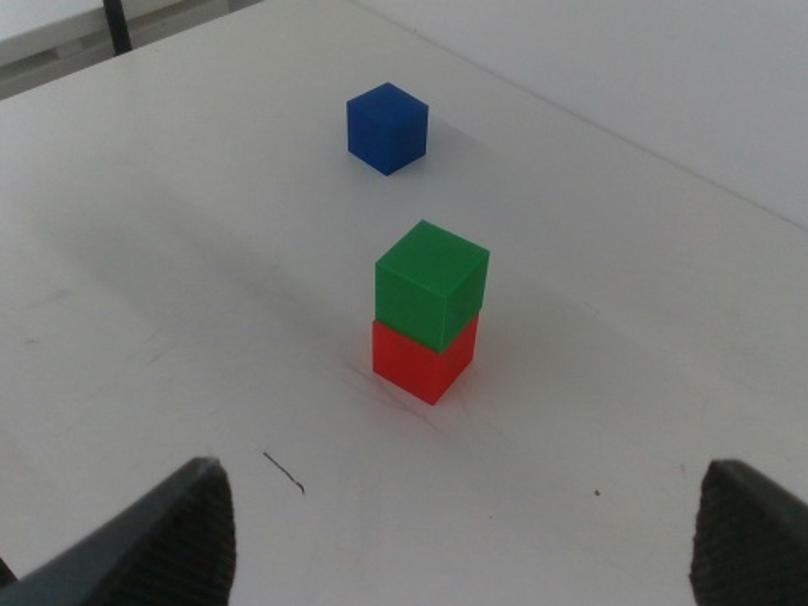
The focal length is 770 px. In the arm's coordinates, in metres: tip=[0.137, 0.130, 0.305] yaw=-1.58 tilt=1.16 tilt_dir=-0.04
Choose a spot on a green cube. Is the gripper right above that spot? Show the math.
Green cube: pixel (433, 269)
Where the gripper would land: below the image
Error right in the image ~ 0.010 m
Error up in the image ~ 0.277 m
Image right, in the arm's axes = (cos(yaw), sin(yaw)) = (cos(-1.58), sin(-1.58)) = (-0.009, -1.000)
Image up, in the arm's axes = (-sin(yaw), cos(yaw)) = (1.000, -0.009)
Move = error right * image right + error up * image up = 0.010 * (-0.009, -1.000) + 0.277 * (1.000, -0.009) = (0.277, -0.012) m
New position = tip + move = (0.137, 0.130) + (0.277, -0.012) = (0.414, 0.118) m
Distance to move = sqrt(0.277**2 + (-0.012)**2) = 0.277 m
Lined up (within 0.02 m)? 0.277 >= 0.02, so no
